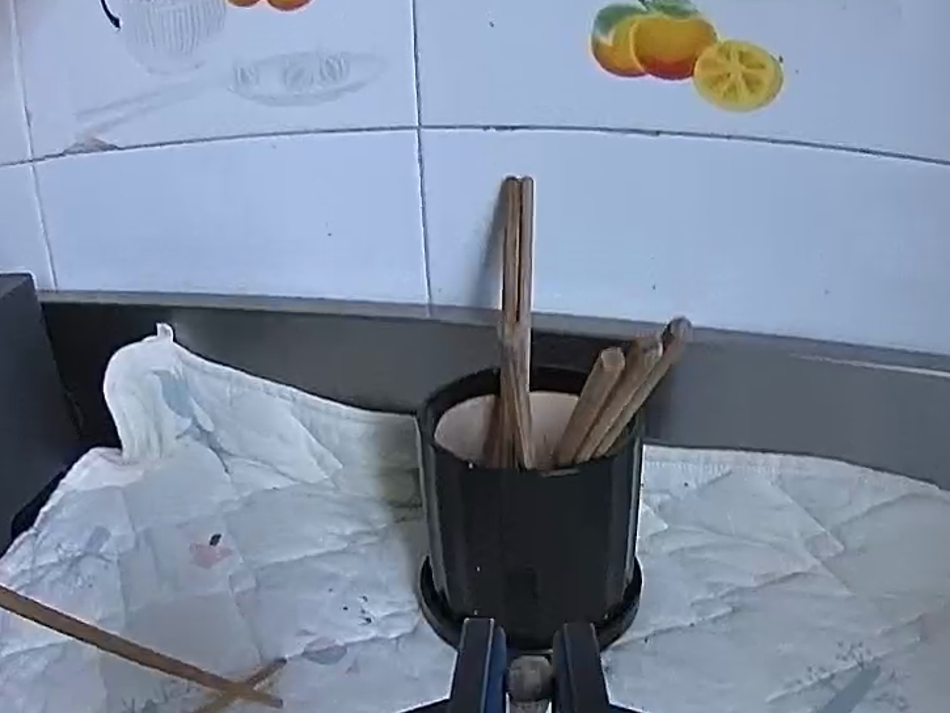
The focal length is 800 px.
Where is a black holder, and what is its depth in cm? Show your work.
Position in the image: (527, 551)
Edge pixels: (426, 510), (637, 510)
Span in pixels = 637 - 426 = 211 px
Physical span ≈ 9.6 cm
Distance from the camera = focal length · physical span / span in pixels = 800 · 9.6 / 211 = 36.4 cm
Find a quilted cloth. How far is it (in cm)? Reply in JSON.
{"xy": [891, 662], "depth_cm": 35.7}
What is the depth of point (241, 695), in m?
0.350
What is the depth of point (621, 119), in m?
0.400
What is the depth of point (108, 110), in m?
0.473
